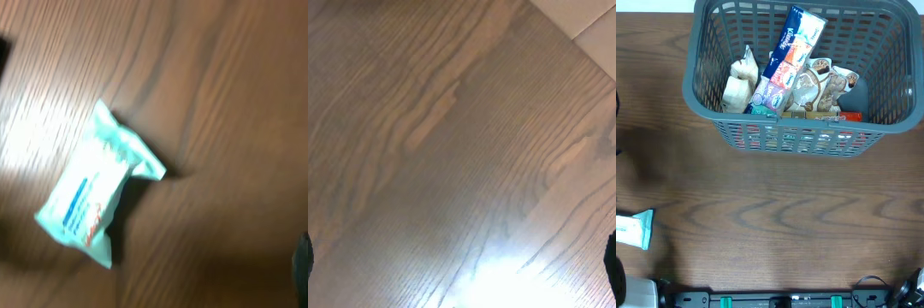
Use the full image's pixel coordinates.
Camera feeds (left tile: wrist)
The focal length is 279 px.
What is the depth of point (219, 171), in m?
0.25
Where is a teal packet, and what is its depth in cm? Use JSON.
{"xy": [96, 185], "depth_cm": 22.2}
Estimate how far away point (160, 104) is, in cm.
25.5
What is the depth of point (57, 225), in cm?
24.6
